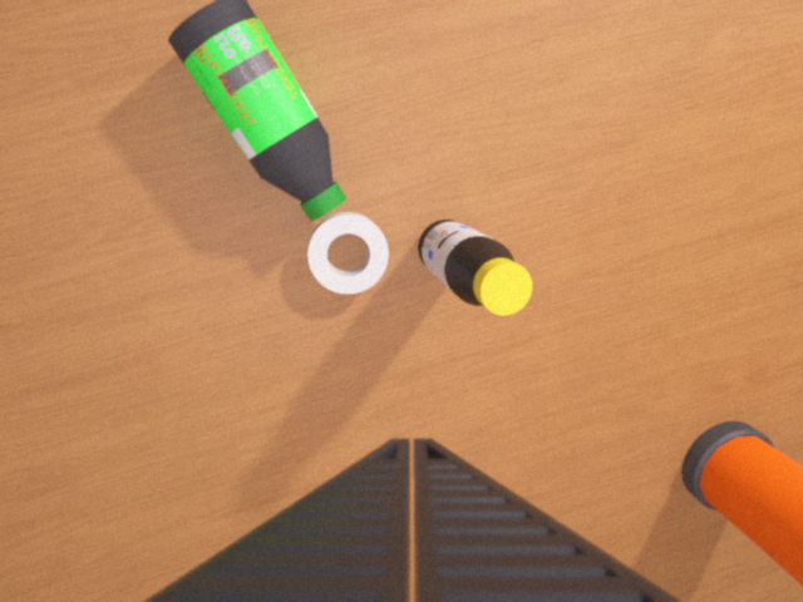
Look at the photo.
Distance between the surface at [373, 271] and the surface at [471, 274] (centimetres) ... 10.4 cm
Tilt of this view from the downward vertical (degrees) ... 19 degrees
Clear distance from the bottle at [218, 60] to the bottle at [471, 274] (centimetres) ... 6.7 cm
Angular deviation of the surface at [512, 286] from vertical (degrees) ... 90 degrees
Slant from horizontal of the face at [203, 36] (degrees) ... 14 degrees
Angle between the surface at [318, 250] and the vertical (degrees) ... 90 degrees
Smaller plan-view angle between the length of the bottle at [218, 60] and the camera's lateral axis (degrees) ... 59 degrees
